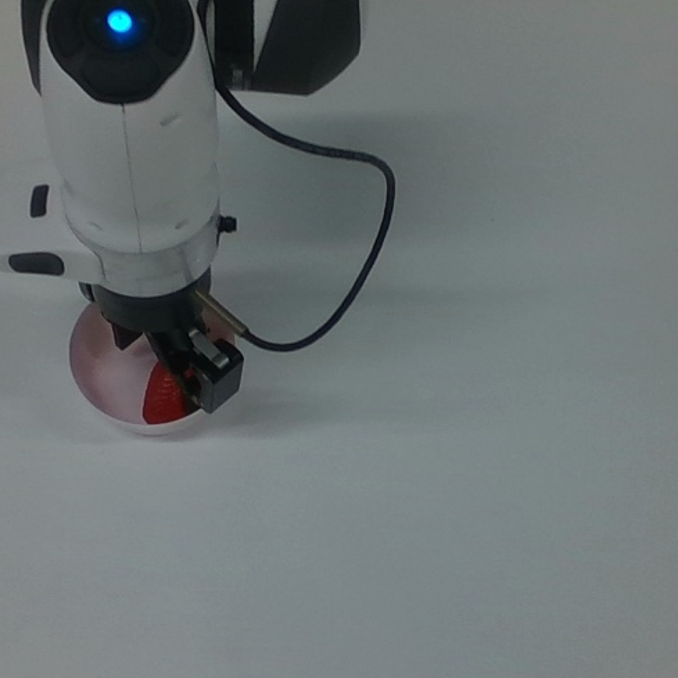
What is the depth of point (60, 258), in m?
0.685
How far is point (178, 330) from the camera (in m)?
0.765
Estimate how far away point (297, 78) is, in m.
0.669
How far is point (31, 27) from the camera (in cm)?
63.4
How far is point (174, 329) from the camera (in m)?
0.757
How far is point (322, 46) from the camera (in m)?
0.649
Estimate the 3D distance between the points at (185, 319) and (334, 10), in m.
0.211
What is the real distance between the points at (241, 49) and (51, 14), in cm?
11.6
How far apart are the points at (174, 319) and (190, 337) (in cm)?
3.3
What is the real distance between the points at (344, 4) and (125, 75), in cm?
14.5
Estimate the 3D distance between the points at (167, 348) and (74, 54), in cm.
26.6
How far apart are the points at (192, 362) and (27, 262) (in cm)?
15.5
